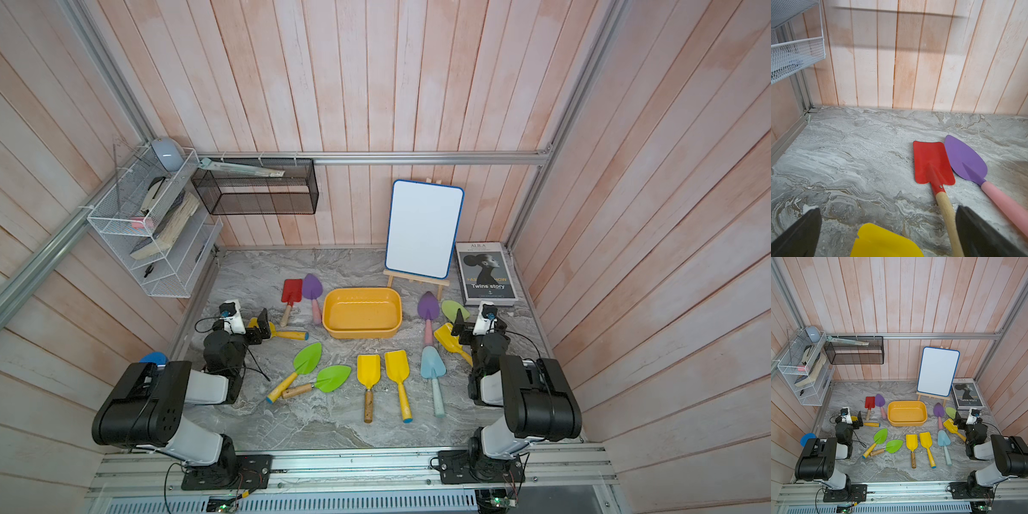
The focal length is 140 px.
Measure the sideways offset of the red shovel at (x=932, y=163) from the jaws. Right: 8.1 cm
Advance the TCP 10 cm along its approach direction: would it remain short of the red shovel at (x=932, y=163)? Yes
